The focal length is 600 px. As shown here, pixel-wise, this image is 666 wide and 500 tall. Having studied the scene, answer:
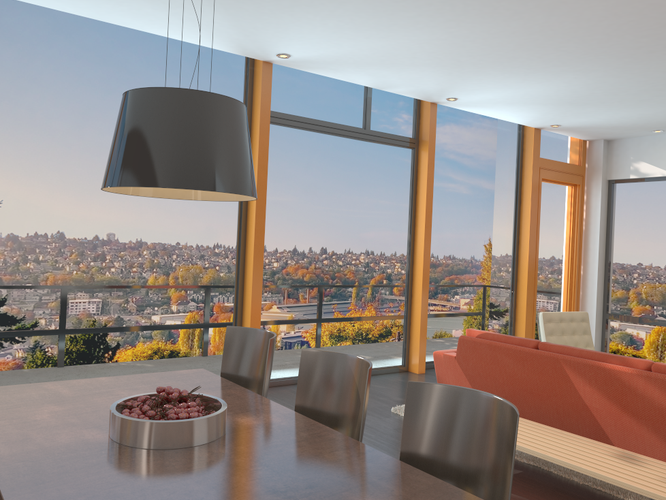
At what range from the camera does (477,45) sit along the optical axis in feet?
16.4

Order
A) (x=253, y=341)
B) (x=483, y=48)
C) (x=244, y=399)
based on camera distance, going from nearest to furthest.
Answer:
1. (x=244, y=399)
2. (x=253, y=341)
3. (x=483, y=48)

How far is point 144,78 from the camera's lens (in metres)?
5.22

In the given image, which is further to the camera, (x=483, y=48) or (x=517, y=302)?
(x=517, y=302)

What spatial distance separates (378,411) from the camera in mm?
5311

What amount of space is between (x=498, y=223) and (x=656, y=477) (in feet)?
17.3

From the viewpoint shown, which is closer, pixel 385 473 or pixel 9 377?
pixel 385 473

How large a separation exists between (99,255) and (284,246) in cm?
180

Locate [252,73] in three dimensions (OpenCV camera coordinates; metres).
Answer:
(-0.78, -1.70, 5.80)

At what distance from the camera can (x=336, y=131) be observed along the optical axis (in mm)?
6398

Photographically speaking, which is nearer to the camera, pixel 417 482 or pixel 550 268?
pixel 417 482

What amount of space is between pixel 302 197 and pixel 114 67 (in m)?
2.16

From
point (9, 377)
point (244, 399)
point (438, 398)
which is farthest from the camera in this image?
point (9, 377)

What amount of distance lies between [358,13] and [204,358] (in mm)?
3315

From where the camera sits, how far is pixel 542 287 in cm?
850

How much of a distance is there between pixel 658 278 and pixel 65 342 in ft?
24.2

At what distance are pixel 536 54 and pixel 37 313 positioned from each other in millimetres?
4635

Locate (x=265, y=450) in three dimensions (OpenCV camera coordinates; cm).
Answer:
(-23, 70, 212)

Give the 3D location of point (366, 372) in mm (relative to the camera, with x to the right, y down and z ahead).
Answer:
(139, 505, 2490)

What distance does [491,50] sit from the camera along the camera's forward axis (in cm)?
507

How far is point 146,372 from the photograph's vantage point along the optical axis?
17.5ft

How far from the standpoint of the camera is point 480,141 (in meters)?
7.78

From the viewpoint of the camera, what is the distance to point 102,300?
5.08m
